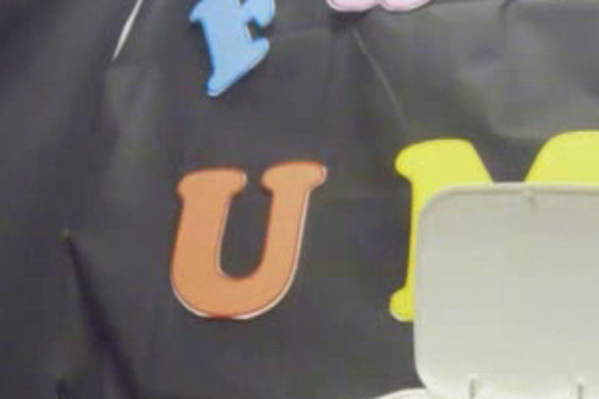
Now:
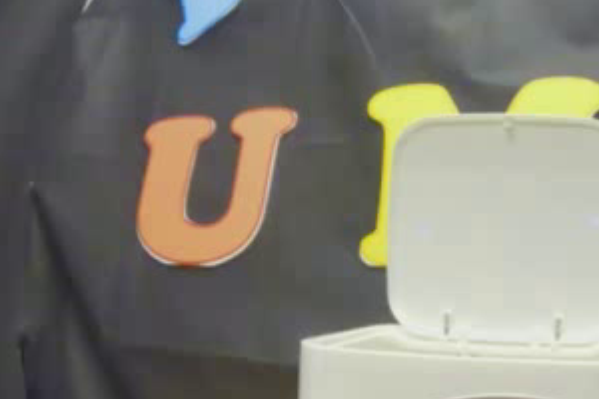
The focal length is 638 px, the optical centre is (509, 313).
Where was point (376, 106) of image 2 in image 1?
[403, 162]
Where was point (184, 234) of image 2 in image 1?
[218, 287]
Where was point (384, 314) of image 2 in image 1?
[412, 377]
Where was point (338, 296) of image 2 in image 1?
[368, 349]
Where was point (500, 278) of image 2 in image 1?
[523, 344]
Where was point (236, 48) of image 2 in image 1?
[264, 100]
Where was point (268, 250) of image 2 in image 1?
[300, 303]
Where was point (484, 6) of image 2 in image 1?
[507, 58]
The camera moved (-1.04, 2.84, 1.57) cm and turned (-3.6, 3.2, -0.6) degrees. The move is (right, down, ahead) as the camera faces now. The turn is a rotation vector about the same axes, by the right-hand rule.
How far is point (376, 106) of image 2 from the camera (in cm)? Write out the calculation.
Match in image 1: (403, 162)
Lens distortion: too large to triangulate
Depth ~ 90.5 cm
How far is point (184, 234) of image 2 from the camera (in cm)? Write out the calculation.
Match in image 1: (218, 287)
Lens distortion: too large to triangulate
Depth ~ 94.8 cm
